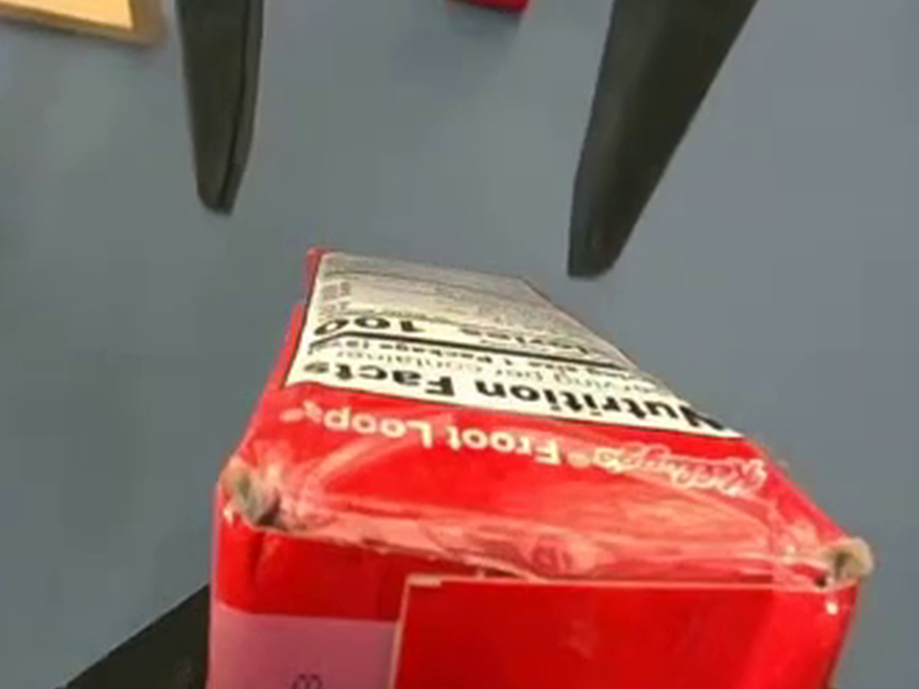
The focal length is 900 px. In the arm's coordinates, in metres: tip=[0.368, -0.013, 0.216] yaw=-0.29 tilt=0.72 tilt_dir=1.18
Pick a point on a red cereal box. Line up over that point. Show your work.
Red cereal box: at (535, 582)
Going straight down, the gripper lands at: (420, 613)
Gap right in the picture ≈ -0.002 m
Gap up in the picture ≈ -0.009 m, after correcting for the viewing angle (in raw pixels, the point is above the landing spot)
Picture right, in the arm's axes = (cos(yaw), sin(yaw)) = (cos(-0.29), sin(-0.29)) = (0.958, -0.286)
Picture up, in the arm's axes = (-sin(yaw), cos(yaw)) = (0.286, 0.958)
Move = gap right · picture right + gap up · picture up = -0.002 · (0.958, -0.286) + (-0.009) · (0.286, 0.958) = (-0.004, -0.008) m
New position = tip + move = (0.368, -0.013) + (-0.004, -0.008) = (0.364, -0.021) m
Distance to move = √((-0.004)² + (-0.008)²) = 0.009 m
Lined up before the move (within 0.02 m)? 0.009 < 0.02, so yes
